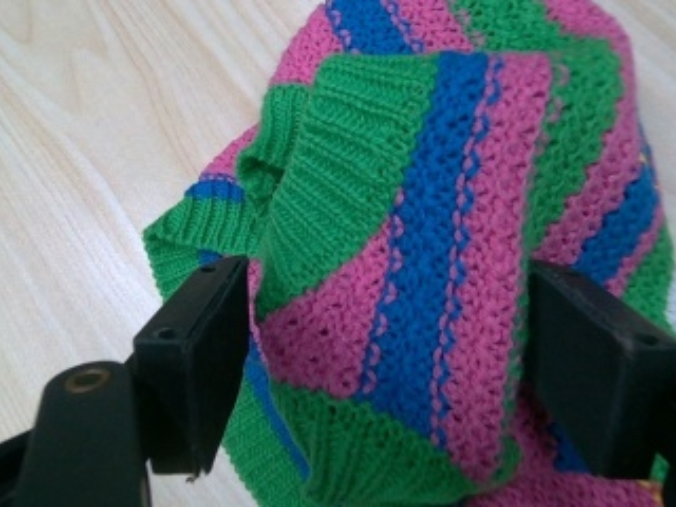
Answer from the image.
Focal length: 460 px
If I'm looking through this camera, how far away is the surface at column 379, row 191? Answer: About 87 mm from the camera.
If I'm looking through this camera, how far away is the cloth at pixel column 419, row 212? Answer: About 85 mm from the camera.
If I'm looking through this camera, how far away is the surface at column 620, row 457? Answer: About 69 mm from the camera.
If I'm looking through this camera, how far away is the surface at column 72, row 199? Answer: About 170 mm from the camera.
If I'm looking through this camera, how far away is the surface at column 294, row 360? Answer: About 92 mm from the camera.
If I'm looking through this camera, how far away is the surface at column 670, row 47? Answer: About 141 mm from the camera.
